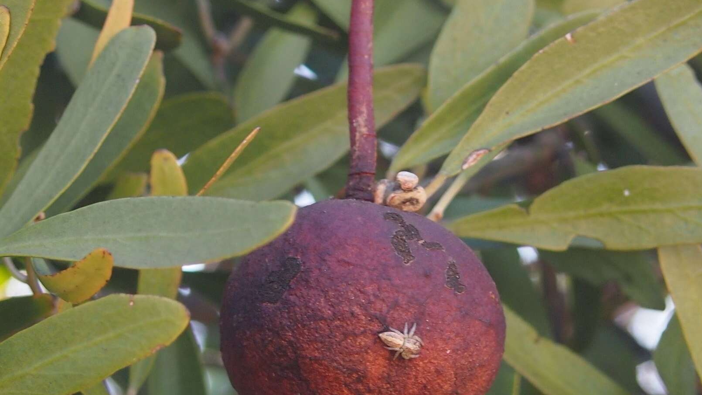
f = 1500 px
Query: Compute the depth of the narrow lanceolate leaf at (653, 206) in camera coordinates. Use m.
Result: about 0.225 meters
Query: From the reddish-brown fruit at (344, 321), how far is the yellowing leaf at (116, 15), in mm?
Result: about 61 millimeters
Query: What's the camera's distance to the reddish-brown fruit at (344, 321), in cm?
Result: about 19.5 centimeters
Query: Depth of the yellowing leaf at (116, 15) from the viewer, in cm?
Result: about 22.4 centimeters
